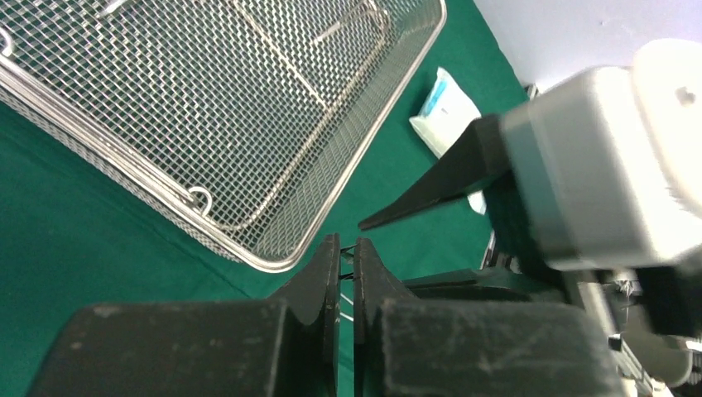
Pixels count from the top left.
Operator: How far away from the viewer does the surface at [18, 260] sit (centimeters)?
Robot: 19.6 centimeters.
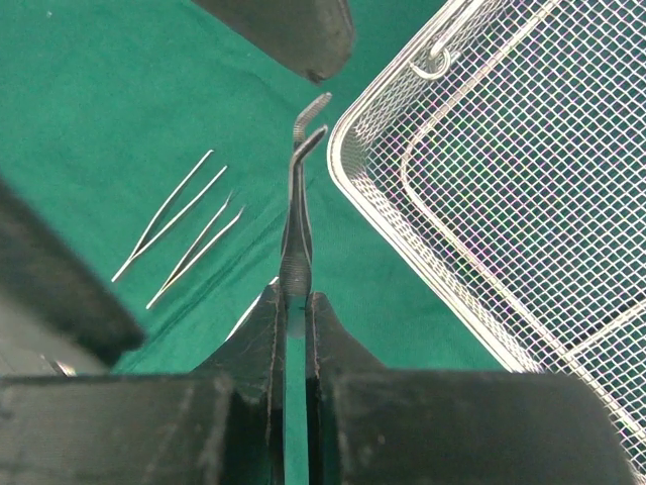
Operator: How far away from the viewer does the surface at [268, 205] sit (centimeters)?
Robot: 30.3 centimeters.
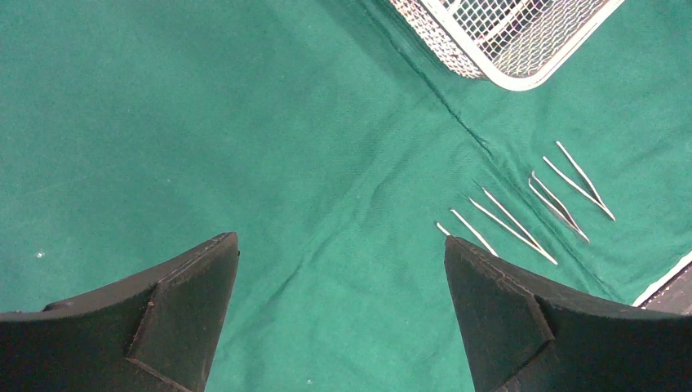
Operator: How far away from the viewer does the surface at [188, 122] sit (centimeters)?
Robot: 24.3 centimeters.
